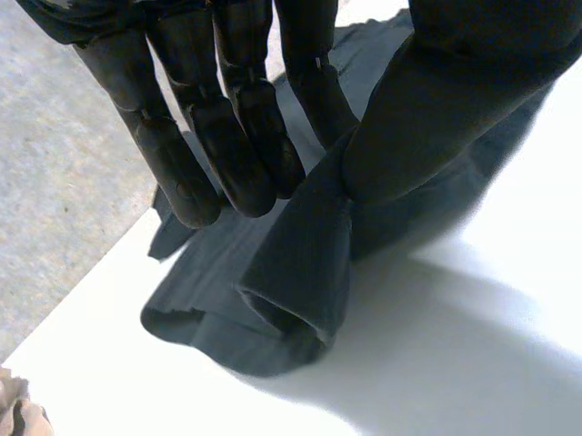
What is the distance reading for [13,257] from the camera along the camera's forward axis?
0.575 meters

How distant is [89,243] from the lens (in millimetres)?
628

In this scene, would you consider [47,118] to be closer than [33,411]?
No

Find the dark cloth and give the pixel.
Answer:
(281, 291)

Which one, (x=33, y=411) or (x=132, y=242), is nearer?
(x=33, y=411)

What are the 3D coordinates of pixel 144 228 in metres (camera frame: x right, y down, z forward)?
(-0.244, 0.012, 0.588)

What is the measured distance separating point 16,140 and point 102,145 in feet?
0.392

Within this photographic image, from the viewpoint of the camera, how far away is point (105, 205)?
2.078ft

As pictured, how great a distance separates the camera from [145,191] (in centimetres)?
66.3

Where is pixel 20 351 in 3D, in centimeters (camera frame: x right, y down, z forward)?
(-41.4, 19.9, 53.9)

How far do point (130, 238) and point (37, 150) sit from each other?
20.2 cm

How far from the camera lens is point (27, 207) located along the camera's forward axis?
0.576m

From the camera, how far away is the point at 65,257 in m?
0.613

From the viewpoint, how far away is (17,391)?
0.392 m

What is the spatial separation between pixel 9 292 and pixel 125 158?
28.9 cm

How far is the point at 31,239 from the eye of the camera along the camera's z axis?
58.4 centimetres

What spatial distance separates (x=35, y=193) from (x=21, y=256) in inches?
4.17
